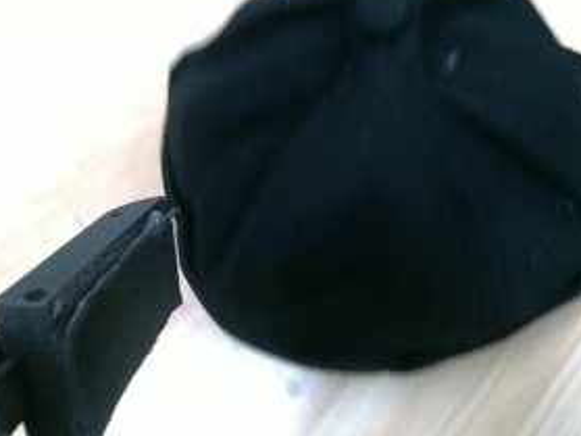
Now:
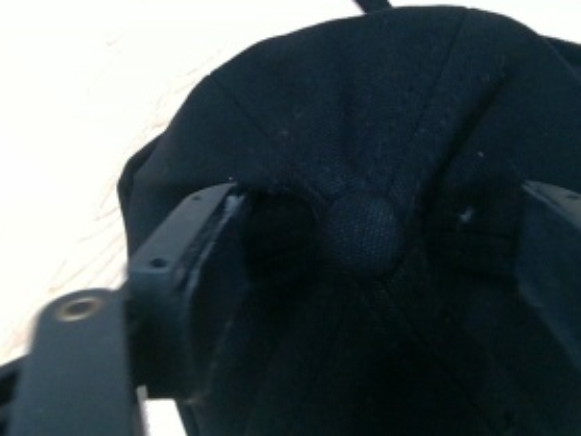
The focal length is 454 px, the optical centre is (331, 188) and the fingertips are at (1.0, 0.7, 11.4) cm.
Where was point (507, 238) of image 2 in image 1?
[481, 85]
